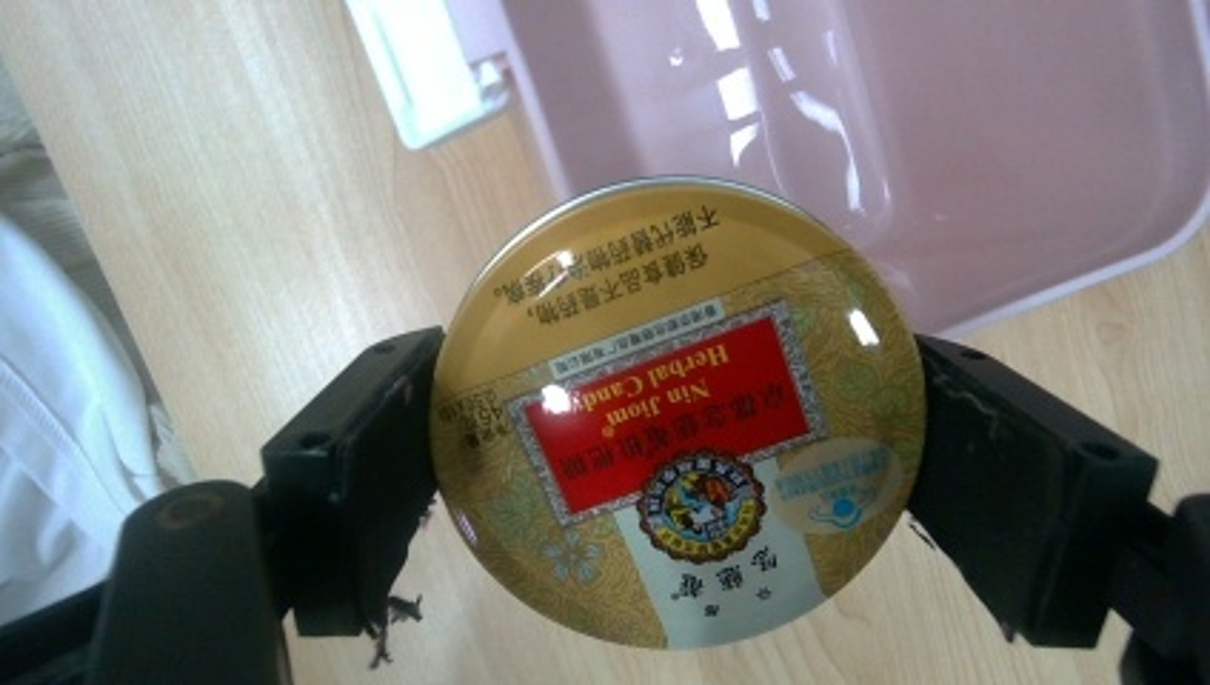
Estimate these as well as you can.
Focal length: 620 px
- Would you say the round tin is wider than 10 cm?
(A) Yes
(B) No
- B
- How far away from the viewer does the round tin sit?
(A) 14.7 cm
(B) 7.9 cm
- B
